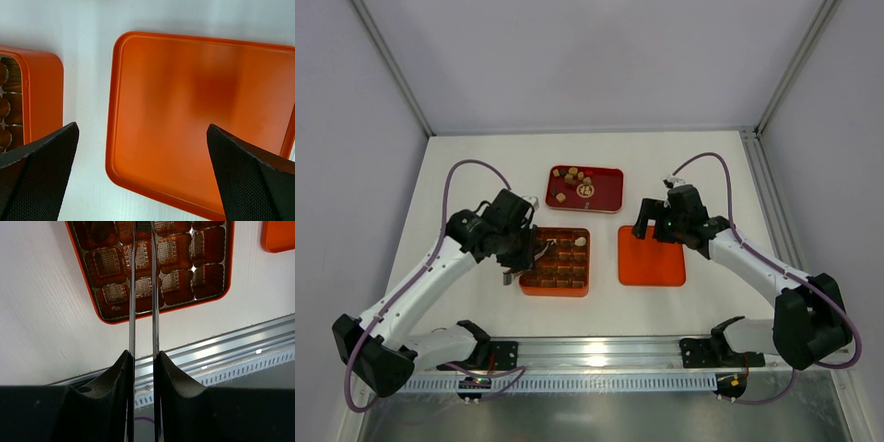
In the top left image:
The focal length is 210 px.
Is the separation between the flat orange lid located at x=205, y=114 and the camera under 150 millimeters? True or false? False
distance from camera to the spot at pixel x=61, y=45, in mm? 266 millimeters
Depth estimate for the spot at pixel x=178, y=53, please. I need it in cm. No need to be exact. 21 centimeters
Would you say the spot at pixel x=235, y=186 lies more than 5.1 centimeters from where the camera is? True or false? True
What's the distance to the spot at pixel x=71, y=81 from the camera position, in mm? 273 millimeters
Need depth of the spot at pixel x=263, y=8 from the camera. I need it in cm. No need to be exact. 18 centimeters
